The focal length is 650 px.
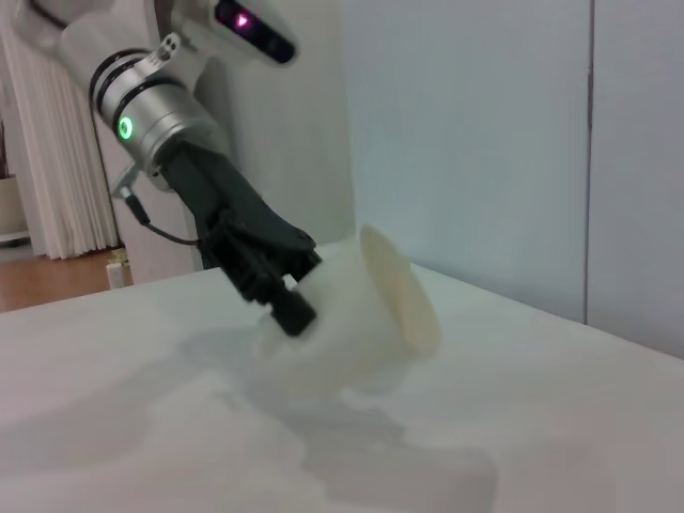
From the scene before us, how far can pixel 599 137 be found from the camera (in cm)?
54.3

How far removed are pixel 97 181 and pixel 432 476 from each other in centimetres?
268.6

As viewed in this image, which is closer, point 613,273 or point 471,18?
point 613,273

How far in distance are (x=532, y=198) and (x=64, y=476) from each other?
0.458 metres

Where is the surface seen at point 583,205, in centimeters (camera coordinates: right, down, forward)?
(20.6, -4.6, 57.3)

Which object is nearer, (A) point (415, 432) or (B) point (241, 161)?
(A) point (415, 432)

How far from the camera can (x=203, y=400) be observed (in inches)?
20.85

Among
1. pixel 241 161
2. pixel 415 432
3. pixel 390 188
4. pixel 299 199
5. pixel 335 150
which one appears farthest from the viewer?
pixel 241 161

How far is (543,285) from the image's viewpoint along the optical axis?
2.098ft

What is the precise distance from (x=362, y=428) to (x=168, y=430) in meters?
0.147

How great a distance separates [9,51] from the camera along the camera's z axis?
2.552 m

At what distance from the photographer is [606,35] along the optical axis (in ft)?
1.690

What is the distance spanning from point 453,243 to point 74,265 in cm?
249.7

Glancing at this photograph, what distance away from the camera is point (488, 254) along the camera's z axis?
2.288 feet

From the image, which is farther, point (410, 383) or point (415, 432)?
point (410, 383)

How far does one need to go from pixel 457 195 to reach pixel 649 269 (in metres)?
0.239

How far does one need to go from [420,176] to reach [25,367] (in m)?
0.466

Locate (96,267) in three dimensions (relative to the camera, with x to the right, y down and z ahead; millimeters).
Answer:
(-1081, 40, 2791)

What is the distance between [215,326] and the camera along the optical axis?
27.04 inches

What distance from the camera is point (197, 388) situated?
21.65 inches

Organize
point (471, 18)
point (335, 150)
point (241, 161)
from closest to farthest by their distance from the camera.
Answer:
1. point (471, 18)
2. point (335, 150)
3. point (241, 161)

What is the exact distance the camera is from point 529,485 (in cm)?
38.7

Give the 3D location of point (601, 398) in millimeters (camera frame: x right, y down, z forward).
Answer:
(183, 101, 473)
